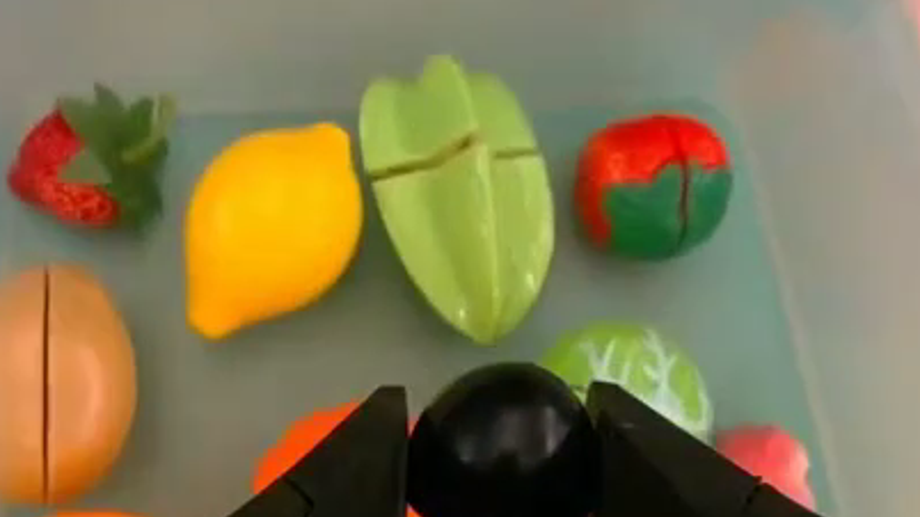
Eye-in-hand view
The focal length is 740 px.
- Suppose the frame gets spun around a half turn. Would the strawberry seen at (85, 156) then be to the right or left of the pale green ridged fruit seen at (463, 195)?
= right
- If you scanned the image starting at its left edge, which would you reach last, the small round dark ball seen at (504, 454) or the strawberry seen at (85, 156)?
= the small round dark ball
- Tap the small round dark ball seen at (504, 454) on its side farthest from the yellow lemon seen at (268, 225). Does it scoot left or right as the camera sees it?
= left
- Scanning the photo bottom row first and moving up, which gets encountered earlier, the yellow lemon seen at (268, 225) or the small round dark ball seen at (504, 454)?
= the small round dark ball
